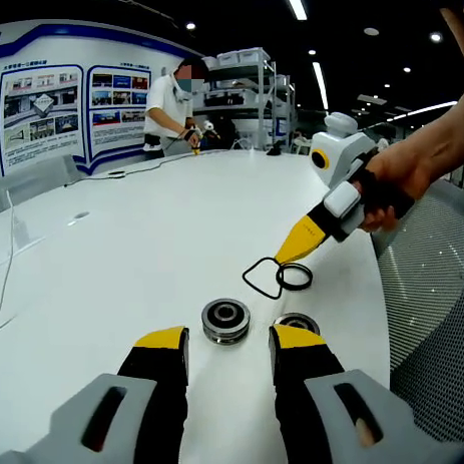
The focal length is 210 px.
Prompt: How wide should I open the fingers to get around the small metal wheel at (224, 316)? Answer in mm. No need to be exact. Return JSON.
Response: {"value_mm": 38}

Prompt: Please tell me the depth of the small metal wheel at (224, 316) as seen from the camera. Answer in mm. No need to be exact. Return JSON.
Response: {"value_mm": 169}

